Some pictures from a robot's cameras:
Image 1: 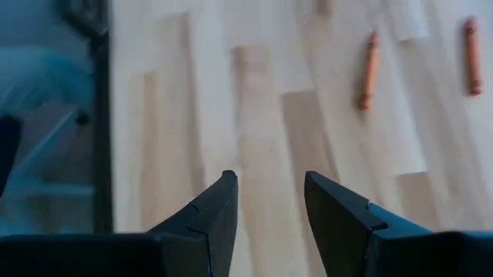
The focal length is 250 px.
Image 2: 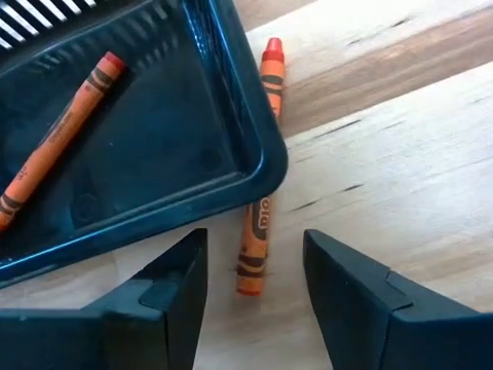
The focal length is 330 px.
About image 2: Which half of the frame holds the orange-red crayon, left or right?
Left.
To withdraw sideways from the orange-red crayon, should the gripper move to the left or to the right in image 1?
Left.
